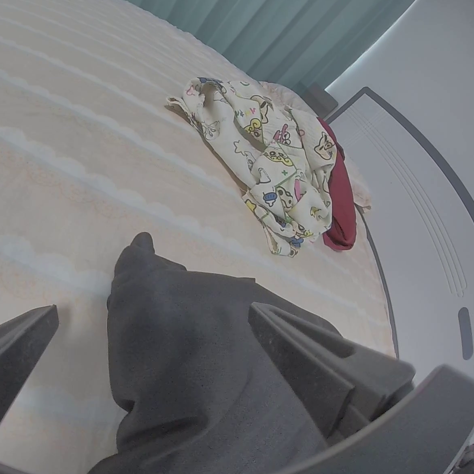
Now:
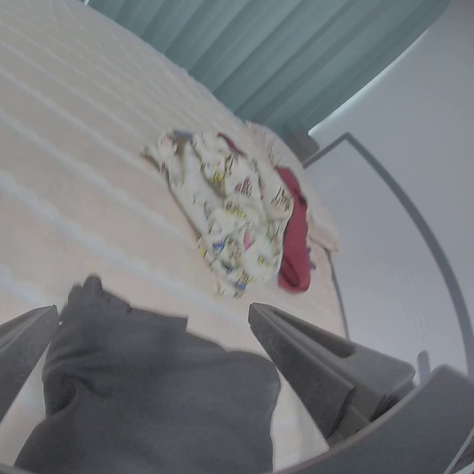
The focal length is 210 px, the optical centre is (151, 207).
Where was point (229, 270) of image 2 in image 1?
[283, 224]
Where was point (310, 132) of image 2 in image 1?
[327, 89]
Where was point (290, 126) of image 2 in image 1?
[305, 85]
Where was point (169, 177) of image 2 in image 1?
[203, 128]
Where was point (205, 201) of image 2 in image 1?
[245, 151]
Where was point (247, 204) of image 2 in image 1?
[289, 152]
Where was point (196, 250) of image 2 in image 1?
[244, 205]
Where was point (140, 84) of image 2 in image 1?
[149, 44]
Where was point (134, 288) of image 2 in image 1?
[187, 251]
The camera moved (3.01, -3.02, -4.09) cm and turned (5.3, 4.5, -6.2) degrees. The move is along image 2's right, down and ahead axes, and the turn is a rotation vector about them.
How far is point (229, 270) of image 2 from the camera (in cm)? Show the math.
Match in image 1: (283, 224)
Lens distortion: too large to triangulate
Estimated depth ≈ 29.1 cm
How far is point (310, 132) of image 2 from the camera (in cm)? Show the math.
Match in image 1: (327, 89)
Lens distortion: too large to triangulate
Estimated depth ≈ 127.4 cm
